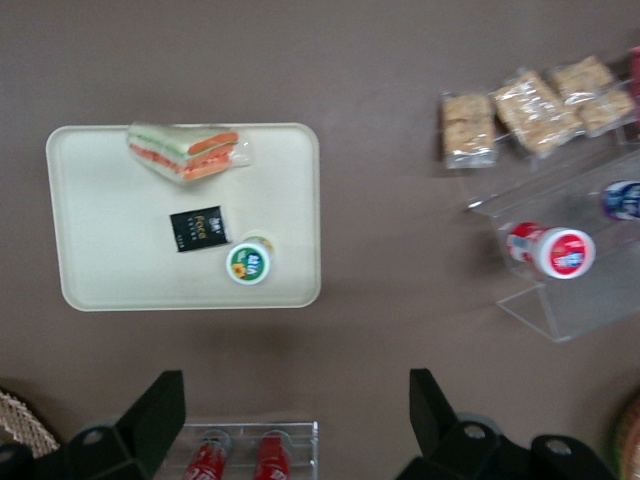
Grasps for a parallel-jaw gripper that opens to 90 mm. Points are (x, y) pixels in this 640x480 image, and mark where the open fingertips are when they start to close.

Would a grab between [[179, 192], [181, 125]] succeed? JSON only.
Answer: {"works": true}

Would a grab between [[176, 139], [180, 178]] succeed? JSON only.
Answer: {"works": false, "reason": "too_narrow"}

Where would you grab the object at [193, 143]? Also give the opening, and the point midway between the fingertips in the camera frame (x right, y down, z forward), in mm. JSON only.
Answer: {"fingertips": [[168, 123], [176, 192]], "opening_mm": 84, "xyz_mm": [-189, -103, 478]}

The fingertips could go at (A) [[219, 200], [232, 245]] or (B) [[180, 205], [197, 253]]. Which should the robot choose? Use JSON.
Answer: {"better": "B", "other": "blocked"}

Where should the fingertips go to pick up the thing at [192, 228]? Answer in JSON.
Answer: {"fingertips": [[196, 204], [206, 250]]}

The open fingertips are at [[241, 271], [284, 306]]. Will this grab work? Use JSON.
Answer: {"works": false, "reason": "finger_hits_object"}

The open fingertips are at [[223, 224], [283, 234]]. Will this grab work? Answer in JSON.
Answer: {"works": false, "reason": "slips"}

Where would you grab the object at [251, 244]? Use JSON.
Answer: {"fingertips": [[230, 240], [273, 276]]}

